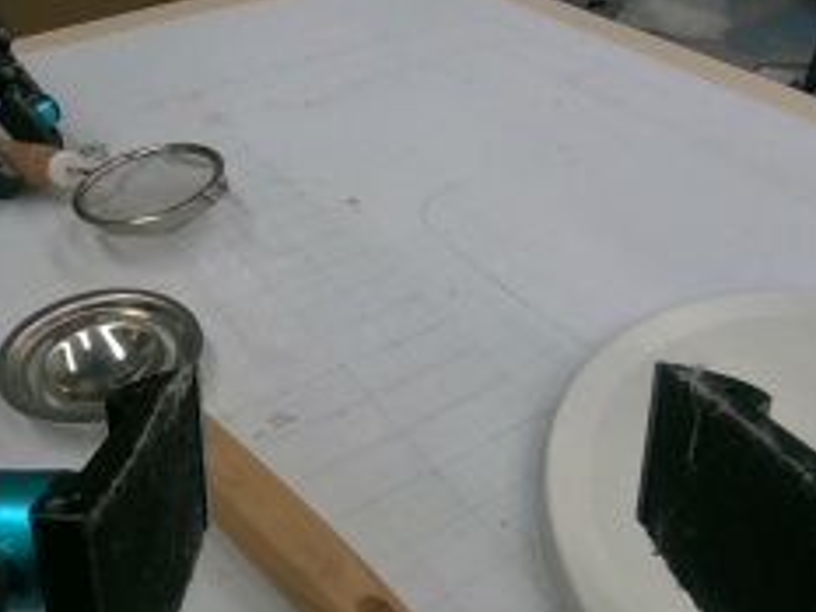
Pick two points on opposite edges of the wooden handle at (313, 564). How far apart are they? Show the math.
Actual size ≈ 2.0 cm
Edges: (283, 594), (338, 540)
Size in the image = √((338 − 283)² + (594 − 540)²) = 77 px
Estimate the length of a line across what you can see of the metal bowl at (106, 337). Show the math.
Actual size ≈ 7.1 cm
Edges: (7, 404), (170, 302)
Size in the image = √((170 − 7)² + (404 − 302)²) = 192 px
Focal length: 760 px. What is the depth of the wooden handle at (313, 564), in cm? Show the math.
Distance = focal length × actual size / size in the image = 760 × 2.0 / 77 = 19.7 cm
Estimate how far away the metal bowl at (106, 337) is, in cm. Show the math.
Distance = focal length × actual size / size in the image = 760 × 7.1 / 192 = 28.1 cm
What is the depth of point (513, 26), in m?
0.53
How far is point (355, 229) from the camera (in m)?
0.35
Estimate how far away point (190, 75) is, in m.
0.49
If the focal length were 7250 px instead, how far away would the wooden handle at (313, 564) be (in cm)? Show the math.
Distance = focal length × actual size / size in the image = 7250 × 2.0 / 77 = 188.3 cm
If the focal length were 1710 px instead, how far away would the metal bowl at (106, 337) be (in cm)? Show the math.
Distance = focal length × actual size / size in the image = 1710 × 7.1 / 192 = 63.2 cm
